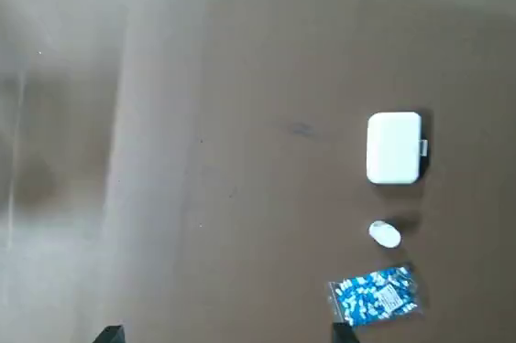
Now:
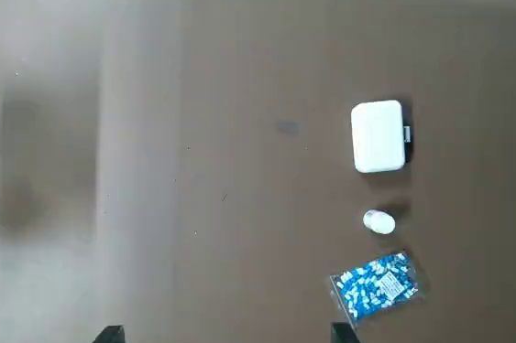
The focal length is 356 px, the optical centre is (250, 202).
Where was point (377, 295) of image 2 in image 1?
[374, 306]
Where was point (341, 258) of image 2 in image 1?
[343, 266]
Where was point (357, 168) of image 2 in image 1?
[369, 178]
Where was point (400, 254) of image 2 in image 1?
[402, 268]
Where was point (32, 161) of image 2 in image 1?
[48, 141]
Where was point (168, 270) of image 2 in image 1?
[171, 259]
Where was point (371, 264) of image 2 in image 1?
[372, 275]
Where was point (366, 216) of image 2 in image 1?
[372, 227]
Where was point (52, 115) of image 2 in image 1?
[71, 97]
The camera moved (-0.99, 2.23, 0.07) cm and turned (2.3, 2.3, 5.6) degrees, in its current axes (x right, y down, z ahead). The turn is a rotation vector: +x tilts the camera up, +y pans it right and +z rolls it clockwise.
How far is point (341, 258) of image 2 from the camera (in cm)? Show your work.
In image 1: (343, 266)
Lens distortion: small
Without the rotation = (343, 266) rotated by (-2.3, -2.3, -5.6) degrees = (335, 271)
Shift in y = 271 − 258 = 13 px
Pixels from centre = 271 − 202 = 69 px
Depth = (focal length × move down − pixels from centre × move ahead) / shift = (356 × 2.23 − 69 × 0.07) / 13 = (793.88 − 4.83) / 13 = 789.05 / 13 = 60.7 cm
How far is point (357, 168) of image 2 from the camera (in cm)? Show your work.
In image 1: (369, 178)
Lens distortion: small
Without the rotation = (369, 178) rotated by (-2.3, -2.3, -5.6) degrees = (351, 182)
Shift in y = 182 − 168 = 14 px
Pixels from centre = 182 − 202 = -20 px
Depth = (focal length × move down − pixels from centre × move ahead) / shift = (356 × 2.23 − (-20) × 0.07) / 14 = (793.88 − (-1.4)) / 14 = 795.28 / 14 = 56.8 cm
